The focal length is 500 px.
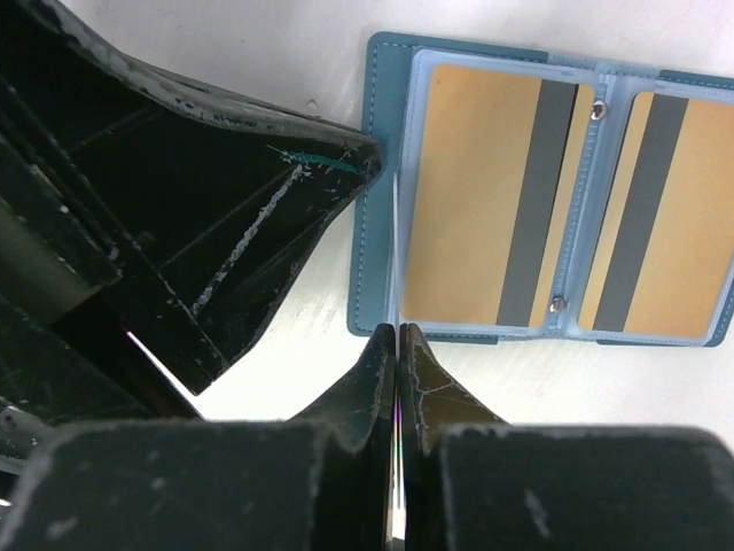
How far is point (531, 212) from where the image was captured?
170mm

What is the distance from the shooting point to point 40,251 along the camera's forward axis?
6.8 cm

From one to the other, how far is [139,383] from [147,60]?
0.354ft

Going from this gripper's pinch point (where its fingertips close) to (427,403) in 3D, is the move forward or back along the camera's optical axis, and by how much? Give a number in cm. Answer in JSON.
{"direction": "back", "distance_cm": 6.3}

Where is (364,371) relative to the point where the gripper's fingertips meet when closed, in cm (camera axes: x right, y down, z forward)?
(-1.0, 0.3, -4.5)

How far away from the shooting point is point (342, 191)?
0.486 feet

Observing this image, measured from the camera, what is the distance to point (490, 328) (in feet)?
0.606

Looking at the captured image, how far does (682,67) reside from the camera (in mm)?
165

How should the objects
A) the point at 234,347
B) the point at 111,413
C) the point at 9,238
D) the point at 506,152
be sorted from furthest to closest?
the point at 506,152, the point at 234,347, the point at 111,413, the point at 9,238

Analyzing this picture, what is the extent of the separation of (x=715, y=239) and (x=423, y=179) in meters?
0.114

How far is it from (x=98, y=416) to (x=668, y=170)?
18.1 centimetres

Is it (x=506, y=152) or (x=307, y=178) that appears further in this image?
(x=506, y=152)

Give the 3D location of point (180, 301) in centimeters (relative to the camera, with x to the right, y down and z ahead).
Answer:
(-3.7, 0.5, 10.3)

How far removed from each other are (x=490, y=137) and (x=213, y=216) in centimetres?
9.4

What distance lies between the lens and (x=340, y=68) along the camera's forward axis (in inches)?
6.33

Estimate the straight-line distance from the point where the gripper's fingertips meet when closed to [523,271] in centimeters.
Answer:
5.8

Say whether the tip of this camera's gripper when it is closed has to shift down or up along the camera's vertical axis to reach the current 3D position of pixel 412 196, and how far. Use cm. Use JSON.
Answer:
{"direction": "up", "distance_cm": 4.4}

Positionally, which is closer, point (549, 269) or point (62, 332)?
point (62, 332)

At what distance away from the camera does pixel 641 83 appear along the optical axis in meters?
0.159

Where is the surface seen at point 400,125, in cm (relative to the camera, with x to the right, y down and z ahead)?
(1.2, -5.0, 16.4)

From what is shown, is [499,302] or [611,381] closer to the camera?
[499,302]

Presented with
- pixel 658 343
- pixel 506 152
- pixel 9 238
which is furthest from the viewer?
pixel 658 343

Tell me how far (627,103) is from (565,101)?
0.074 ft

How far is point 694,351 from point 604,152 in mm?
105

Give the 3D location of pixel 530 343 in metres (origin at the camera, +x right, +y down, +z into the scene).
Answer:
(0.067, 0.028, 0.199)

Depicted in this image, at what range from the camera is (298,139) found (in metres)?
0.124

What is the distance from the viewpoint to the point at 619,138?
16.3 centimetres
